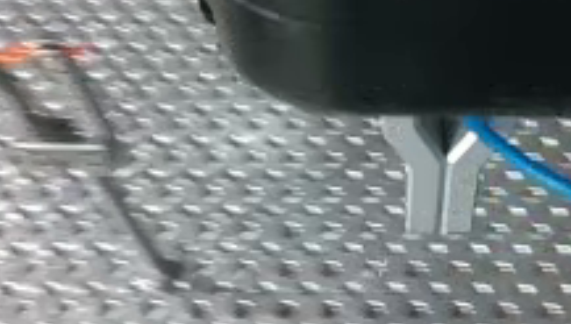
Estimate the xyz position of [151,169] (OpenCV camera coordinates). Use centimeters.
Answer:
(-6.7, 0.4, 41.5)

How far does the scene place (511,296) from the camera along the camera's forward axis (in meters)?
0.357

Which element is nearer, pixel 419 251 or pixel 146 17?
pixel 419 251

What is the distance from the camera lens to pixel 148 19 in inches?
18.45

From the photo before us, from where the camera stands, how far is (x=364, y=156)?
0.403 m

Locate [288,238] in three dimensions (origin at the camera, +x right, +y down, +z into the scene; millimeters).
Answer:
(1, 37, 387)

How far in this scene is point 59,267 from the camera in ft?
1.295

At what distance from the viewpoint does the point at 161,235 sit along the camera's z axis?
0.397 metres

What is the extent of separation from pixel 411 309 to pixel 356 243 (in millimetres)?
41

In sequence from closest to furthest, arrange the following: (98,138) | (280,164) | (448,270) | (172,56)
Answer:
(98,138)
(448,270)
(280,164)
(172,56)

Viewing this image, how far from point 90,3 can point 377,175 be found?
0.659 feet

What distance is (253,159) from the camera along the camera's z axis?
412mm

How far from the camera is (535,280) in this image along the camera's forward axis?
0.359 metres

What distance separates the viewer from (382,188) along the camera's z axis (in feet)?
1.287

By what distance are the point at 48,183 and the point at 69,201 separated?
16mm

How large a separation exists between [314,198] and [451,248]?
0.072m

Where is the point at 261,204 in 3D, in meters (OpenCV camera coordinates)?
(-0.011, 0.021, 0.397)

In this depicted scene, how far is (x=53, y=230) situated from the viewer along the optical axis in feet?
1.328

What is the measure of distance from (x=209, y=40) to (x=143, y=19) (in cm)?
4.3

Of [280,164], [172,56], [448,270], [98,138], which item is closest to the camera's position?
[98,138]

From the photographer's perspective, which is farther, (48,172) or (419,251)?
(48,172)

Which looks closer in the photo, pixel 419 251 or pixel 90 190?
pixel 419 251

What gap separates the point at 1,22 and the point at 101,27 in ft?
0.193
